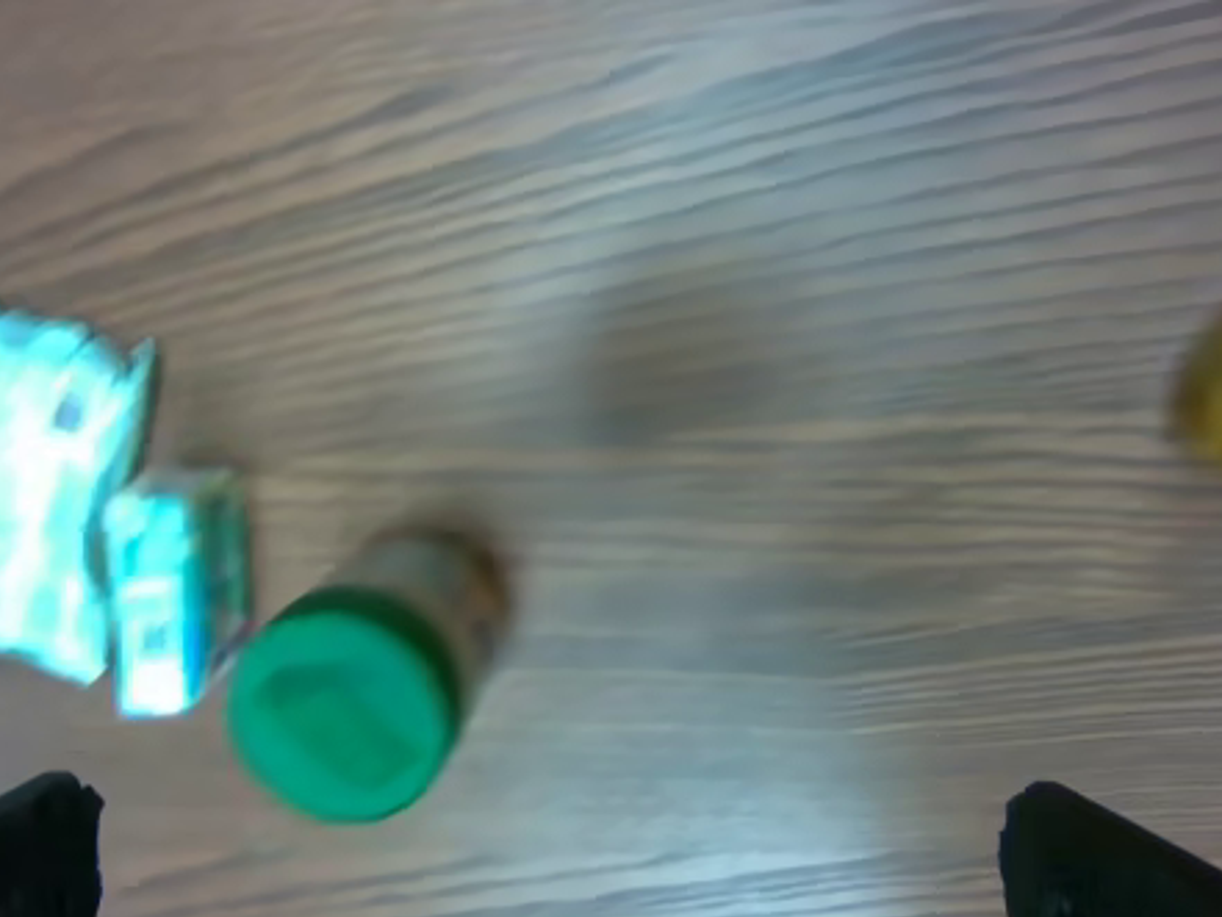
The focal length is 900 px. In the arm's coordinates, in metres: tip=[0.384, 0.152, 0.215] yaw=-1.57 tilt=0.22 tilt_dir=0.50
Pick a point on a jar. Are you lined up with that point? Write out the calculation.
Jar: at (347, 707)
Going straight down, the gripper lands at: (645, 448)
Gap right in the picture ~ -0.079 m
Gap up in the picture ~ -0.062 m
Picture right, in the arm's axes = (cos(yaw), sin(yaw)) = (cos(-1.57), sin(-1.57)) = (0.001, -1.000)
Picture up, in the arm's axes = (-sin(yaw), cos(yaw)) = (1.000, 0.001)
Move = gap right * picture right + gap up * picture up = -0.079 * (0.001, -1.000) + (-0.062) * (1.000, 0.001) = (-0.062, 0.079) m
Target = tip + move = (0.384, 0.152) + (-0.062, 0.079) = (0.322, 0.231) m
Distance to move = sqrt((-0.062)**2 + 0.079**2) = 0.100 m
Lined up (within 0.02 m)? 0.100 >= 0.02, so no
